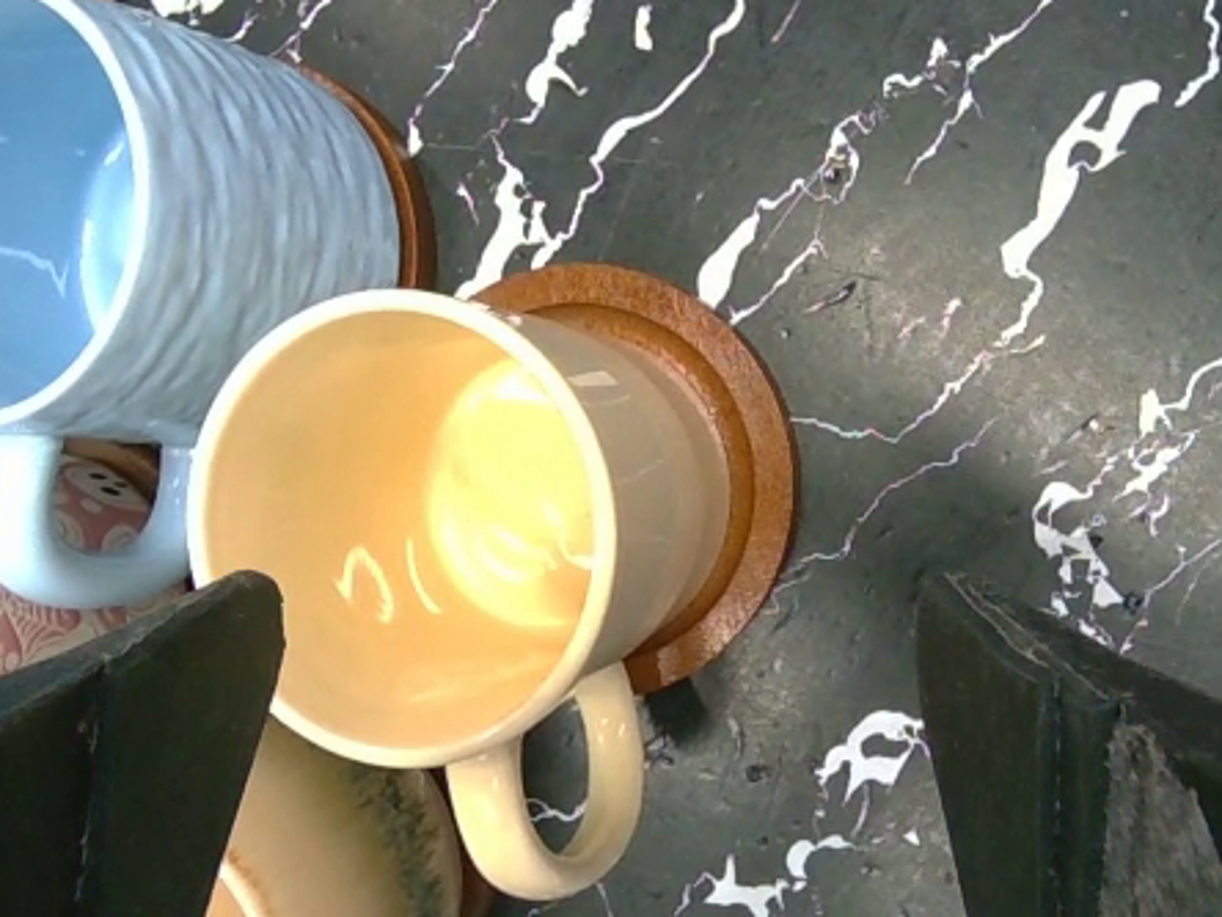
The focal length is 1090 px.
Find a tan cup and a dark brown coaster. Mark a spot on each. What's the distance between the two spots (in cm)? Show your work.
Tan cup: pixel (477, 494), depth ≈ 22.6 cm
Dark brown coaster: pixel (642, 309), depth ≈ 26.5 cm
Difference across the image ≈ 5.6 cm
Depth difference = 26.5 - 22.6 = 3.9 cm
Distance = √(difference across the image² + depth difference²) = √(5.6² + 3.9²) = 6.8 cm
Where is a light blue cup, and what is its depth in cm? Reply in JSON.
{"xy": [67, 199], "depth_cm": 26.7}
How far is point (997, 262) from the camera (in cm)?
25.4
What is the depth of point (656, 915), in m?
0.283
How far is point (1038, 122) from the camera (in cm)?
25.0
